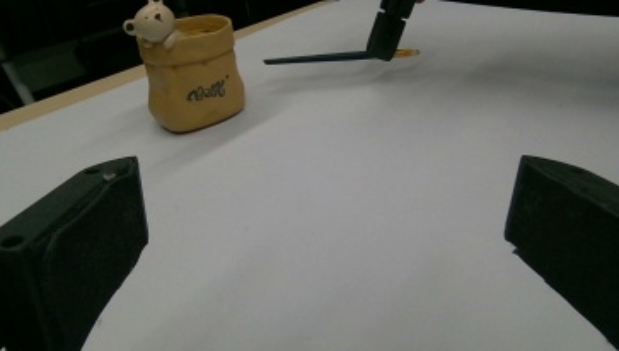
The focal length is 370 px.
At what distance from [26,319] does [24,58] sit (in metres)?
1.681

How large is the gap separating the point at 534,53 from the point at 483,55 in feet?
0.176

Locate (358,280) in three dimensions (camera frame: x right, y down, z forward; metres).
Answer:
(0.024, 0.052, 0.185)

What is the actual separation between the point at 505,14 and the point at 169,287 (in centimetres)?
56.4

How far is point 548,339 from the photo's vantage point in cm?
15.8

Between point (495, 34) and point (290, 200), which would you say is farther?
point (495, 34)

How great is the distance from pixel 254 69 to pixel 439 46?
22.0cm

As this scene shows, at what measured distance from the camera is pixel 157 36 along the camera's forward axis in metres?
0.258

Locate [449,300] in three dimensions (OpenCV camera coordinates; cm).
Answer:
(6.5, 5.8, 17.4)

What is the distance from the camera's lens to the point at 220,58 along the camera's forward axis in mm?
293

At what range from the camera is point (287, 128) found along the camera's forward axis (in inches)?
12.13

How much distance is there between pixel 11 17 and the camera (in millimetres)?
1256

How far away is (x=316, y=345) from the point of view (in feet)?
0.525

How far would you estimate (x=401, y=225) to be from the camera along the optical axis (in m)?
0.214

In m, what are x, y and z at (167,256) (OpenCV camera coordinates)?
(-0.078, 0.045, 0.203)

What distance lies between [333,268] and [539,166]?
12.5 centimetres

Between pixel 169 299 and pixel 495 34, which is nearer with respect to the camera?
pixel 169 299

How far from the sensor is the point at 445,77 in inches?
14.59

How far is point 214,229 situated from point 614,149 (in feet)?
0.911

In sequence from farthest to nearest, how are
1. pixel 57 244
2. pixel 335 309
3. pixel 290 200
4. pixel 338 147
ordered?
1. pixel 338 147
2. pixel 290 200
3. pixel 335 309
4. pixel 57 244

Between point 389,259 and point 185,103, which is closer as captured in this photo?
point 389,259

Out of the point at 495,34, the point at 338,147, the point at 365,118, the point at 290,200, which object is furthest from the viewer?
the point at 495,34

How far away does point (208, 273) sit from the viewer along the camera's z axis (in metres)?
0.192
